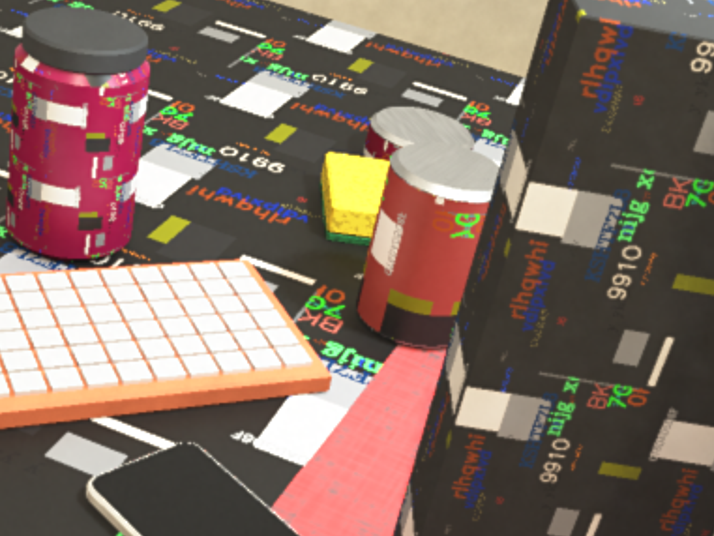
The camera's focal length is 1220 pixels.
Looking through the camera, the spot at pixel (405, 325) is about 0.74 metres away.
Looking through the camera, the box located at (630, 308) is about 0.47 metres away.
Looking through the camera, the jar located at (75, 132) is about 0.71 metres away.
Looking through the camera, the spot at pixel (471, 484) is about 0.51 metres away.
